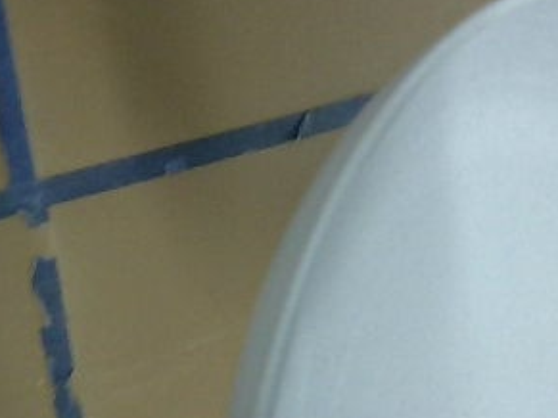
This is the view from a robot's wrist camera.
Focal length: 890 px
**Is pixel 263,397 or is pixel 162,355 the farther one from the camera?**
Pixel 162,355.

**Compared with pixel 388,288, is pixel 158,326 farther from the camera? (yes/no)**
Yes.

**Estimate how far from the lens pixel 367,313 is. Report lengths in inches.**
Approximately 6.8 inches.

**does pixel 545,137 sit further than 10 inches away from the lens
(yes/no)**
No.

